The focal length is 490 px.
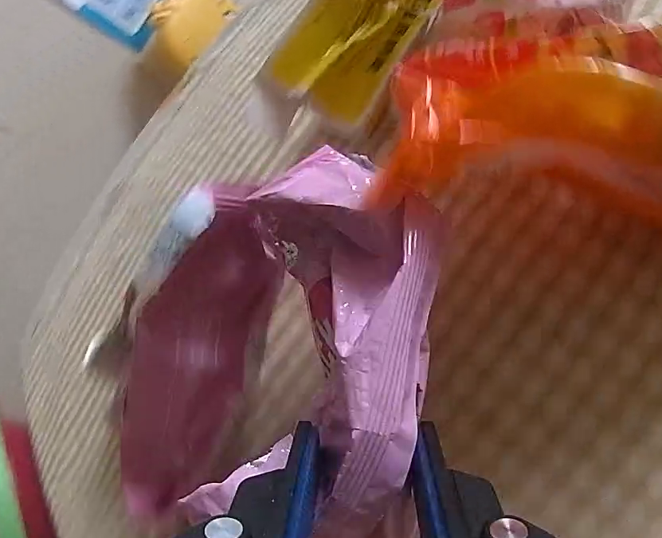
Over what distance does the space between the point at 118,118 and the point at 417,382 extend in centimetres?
69.8

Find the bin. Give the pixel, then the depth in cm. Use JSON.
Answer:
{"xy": [5, 500], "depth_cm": 27.9}

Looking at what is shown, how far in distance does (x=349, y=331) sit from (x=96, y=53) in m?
0.699

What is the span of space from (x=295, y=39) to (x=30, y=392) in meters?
0.344

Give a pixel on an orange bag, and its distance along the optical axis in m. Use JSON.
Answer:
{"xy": [586, 141], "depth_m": 0.109}

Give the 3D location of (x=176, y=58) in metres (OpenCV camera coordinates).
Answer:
(-0.223, -0.304, 0.635)

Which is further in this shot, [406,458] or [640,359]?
[640,359]

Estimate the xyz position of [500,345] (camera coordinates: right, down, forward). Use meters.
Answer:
(0.055, 0.024, 0.152)

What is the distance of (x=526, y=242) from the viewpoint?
15.9cm

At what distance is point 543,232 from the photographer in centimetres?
15.7

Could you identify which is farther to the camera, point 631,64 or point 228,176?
point 228,176

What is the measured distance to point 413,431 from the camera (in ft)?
0.322

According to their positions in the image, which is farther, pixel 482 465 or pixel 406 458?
pixel 482 465

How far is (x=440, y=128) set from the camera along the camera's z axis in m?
0.113

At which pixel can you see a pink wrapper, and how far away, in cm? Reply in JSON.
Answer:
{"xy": [379, 340], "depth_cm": 10.5}

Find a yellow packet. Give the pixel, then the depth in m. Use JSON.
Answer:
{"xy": [363, 13], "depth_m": 0.192}

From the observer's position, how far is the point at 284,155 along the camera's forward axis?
25.3 cm

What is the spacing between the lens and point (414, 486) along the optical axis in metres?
0.095

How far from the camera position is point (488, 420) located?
0.144 meters

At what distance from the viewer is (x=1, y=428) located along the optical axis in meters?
0.329

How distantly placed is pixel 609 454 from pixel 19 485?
15.28 inches
